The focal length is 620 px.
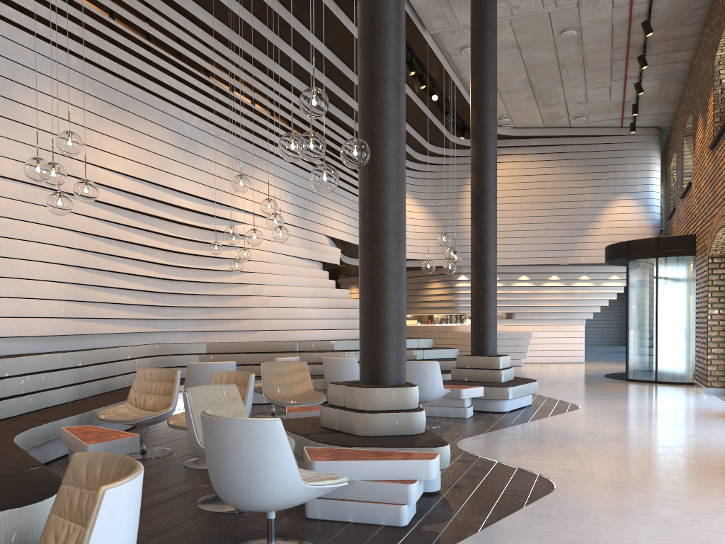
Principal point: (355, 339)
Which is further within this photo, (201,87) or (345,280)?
(345,280)

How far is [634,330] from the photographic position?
12.2 metres

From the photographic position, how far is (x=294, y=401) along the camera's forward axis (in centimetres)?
655

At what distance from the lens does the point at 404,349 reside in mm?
4898

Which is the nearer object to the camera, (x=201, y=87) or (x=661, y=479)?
(x=661, y=479)

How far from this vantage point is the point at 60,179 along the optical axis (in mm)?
4212

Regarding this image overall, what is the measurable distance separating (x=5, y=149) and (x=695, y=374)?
1125 centimetres

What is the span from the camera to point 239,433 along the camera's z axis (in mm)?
2861

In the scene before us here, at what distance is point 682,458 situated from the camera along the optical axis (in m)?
5.39

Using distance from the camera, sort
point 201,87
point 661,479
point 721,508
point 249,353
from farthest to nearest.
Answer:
point 249,353 > point 201,87 > point 661,479 > point 721,508

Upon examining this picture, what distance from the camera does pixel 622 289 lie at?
57.4ft

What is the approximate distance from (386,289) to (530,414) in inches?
162

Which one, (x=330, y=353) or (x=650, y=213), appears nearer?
(x=330, y=353)

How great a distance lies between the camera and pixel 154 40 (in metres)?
7.71

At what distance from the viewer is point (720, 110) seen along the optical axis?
960 cm

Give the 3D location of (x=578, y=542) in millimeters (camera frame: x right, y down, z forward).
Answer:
(1201, 1092, 3365)

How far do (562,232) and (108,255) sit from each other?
1243 centimetres

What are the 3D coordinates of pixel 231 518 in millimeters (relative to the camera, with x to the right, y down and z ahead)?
(-763, 1098, 3840)

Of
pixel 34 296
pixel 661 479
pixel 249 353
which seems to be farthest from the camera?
pixel 249 353

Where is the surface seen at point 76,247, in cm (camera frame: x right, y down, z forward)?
(-290, -96, 650)

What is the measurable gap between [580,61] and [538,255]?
217 inches

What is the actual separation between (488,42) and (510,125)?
724 cm

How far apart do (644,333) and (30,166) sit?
438 inches
